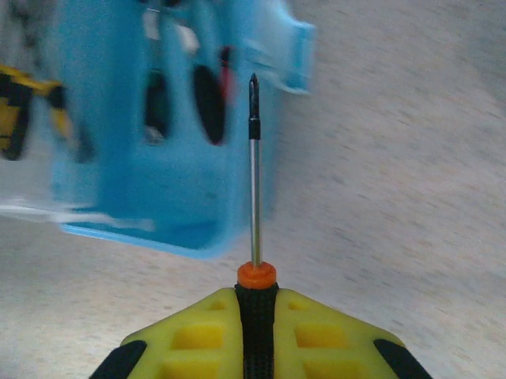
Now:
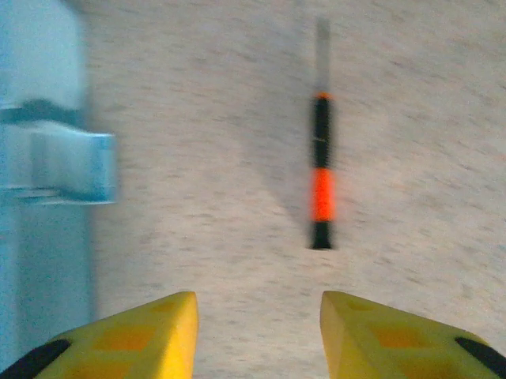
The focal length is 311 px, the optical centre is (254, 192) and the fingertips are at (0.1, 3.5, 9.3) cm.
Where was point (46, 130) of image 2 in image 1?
[271, 4]
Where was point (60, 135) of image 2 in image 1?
[276, 11]
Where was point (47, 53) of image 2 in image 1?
out of view
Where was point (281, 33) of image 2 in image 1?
out of view
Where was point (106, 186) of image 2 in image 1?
[301, 74]
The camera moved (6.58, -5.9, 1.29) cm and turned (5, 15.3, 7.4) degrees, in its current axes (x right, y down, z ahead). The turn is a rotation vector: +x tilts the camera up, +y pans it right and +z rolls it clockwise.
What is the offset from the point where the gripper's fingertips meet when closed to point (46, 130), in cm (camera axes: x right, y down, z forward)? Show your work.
In image 1: (271, 4)
Lens distortion: small
Corrected for the turn = (271, 4) rotated by (-5, -15.3, -7.4) degrees = (166, 39)
Disparity in x = 166 - 46 = 120 px
Pixels from centre = 166 - 254 = -88 px
Depth = (focal length × move right - pixels from centre × move ahead) / disparity = (311 × 6.58 - (-88) × 1.29) / 120 = (2046.38 - (-113.52)) / 120 = 2159.9 / 120 = 18.0 cm
Right of the camera ≈ -12.2 cm
Down from the camera ≈ -3.6 cm
Offset = (right, down, depth) - fingertips = (-12.2, -3.6, 18.0) - (0.1, 3.5, 9.3) = (-12.3, -7.1, 8.7) cm
Would closing now pinch that exact spot? no
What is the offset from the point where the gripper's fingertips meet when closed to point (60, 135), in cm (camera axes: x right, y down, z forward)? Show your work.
In image 1: (276, 11)
Lens distortion: small
Corrected for the turn = (276, 11) rotated by (-5, -15.3, -7.4) degrees = (172, 46)
Disparity in x = 172 - 60 = 112 px
Pixels from centre = 172 - 254 = -82 px
Depth = (focal length × move right - pixels from centre × move ahead) / disparity = (311 × 6.58 - (-82) × 1.29) / 112 = (2046.38 - (-105.78)) / 112 = 2152.16 / 112 = 19.2 cm
Right of the camera ≈ -12.1 cm
Down from the camera ≈ -3.6 cm
Offset = (right, down, depth) - fingertips = (-12.1, -3.6, 19.2) - (0.1, 3.5, 9.3) = (-12.2, -7.1, 9.9) cm
Would closing now pinch that exact spot? no
